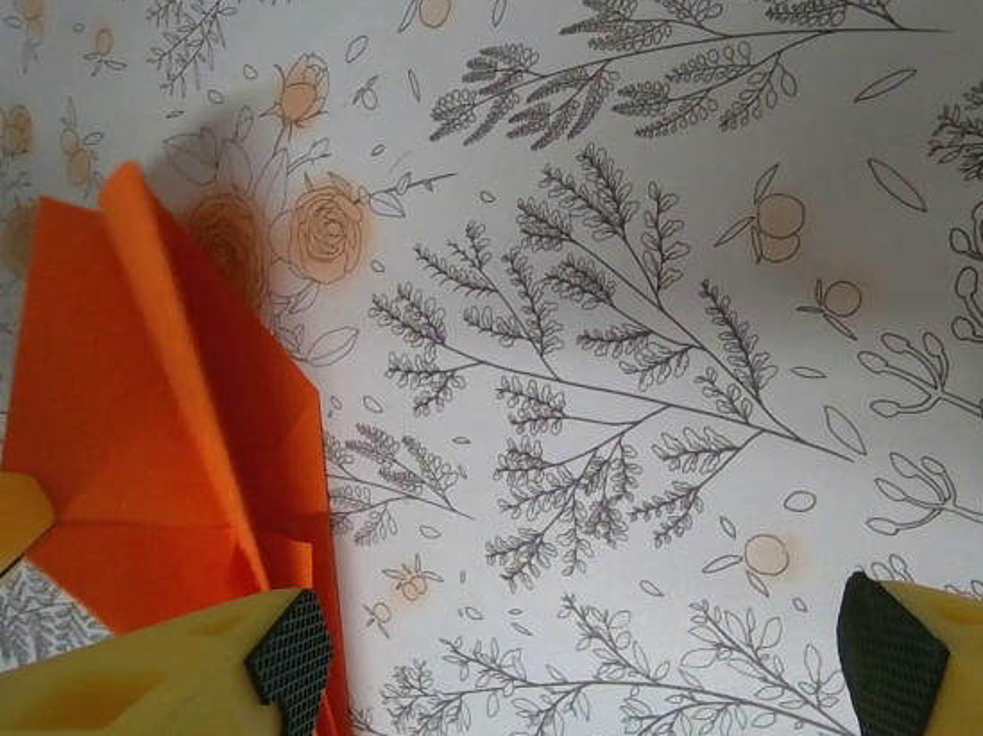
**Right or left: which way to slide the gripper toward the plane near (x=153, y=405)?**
left

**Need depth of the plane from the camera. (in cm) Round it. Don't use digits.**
twenty centimetres

